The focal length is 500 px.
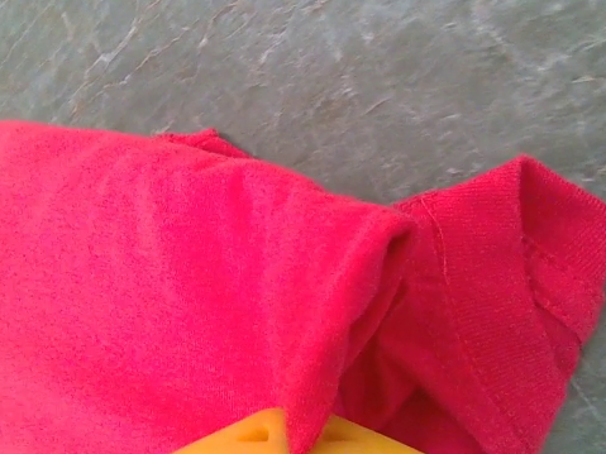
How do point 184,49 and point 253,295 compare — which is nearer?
point 253,295

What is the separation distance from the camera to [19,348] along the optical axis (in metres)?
0.135

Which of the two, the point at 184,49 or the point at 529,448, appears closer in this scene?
the point at 529,448

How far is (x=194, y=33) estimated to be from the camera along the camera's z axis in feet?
0.734

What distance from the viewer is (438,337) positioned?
11.1 cm

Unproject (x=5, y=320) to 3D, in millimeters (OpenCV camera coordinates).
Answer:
(-85, 27, 138)

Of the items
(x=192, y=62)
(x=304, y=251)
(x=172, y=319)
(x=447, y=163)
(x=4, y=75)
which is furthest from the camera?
(x=4, y=75)

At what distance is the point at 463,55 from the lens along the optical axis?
0.152 metres

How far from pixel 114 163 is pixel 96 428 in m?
0.069

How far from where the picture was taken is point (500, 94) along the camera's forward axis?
5.66 inches

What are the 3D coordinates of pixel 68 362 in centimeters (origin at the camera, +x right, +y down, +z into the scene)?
(-6.2, 3.6, 12.8)

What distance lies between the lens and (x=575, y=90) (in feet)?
0.436

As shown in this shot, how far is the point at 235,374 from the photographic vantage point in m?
0.109

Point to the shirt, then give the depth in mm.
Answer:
(156, 294), 119 mm

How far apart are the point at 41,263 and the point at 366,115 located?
0.110 meters

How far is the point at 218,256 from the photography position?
0.114 meters

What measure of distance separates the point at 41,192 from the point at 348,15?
0.386ft

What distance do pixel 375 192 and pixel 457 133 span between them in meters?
0.031
